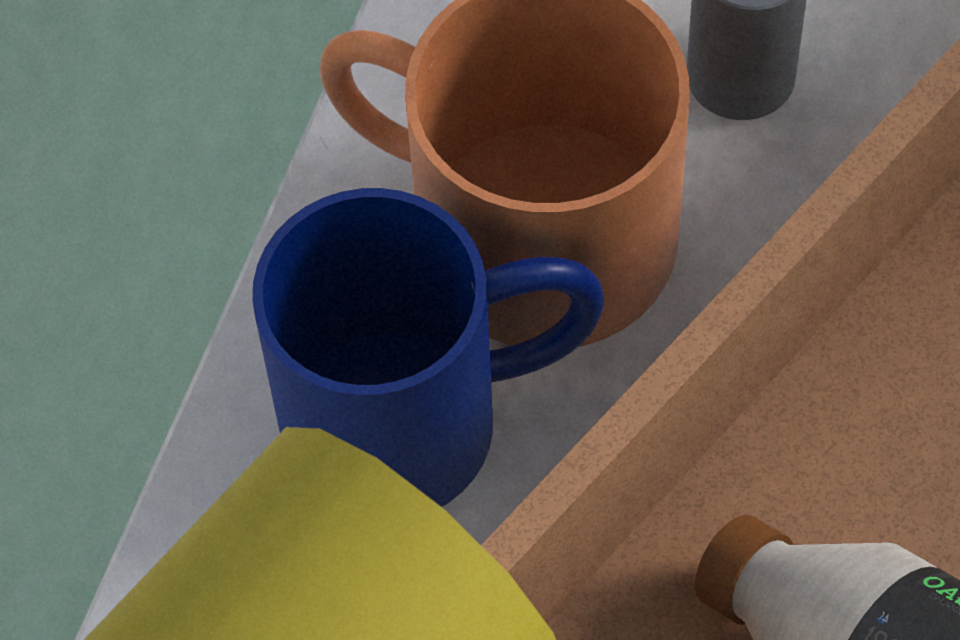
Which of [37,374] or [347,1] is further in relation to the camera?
[347,1]

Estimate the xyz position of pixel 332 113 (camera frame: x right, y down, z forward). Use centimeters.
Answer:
(-4.9, -6.9, 92.6)

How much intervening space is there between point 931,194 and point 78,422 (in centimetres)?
67.7

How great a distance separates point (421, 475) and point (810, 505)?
122mm

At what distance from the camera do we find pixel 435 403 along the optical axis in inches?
31.26

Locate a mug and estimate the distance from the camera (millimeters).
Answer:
(540, 140), 914 millimeters

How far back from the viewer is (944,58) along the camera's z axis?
841mm

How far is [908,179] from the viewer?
2.800 ft

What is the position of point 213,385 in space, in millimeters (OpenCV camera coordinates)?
(-85, 21, 881)

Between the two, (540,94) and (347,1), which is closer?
(540,94)

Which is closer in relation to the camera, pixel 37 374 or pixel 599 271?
pixel 599 271

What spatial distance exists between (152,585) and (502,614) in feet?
0.206

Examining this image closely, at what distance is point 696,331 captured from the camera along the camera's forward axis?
800mm

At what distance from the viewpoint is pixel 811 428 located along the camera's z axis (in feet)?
2.835

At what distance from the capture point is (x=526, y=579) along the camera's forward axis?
787mm

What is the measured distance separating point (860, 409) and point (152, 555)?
0.225 metres

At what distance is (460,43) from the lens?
2.802 feet

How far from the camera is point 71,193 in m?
1.340
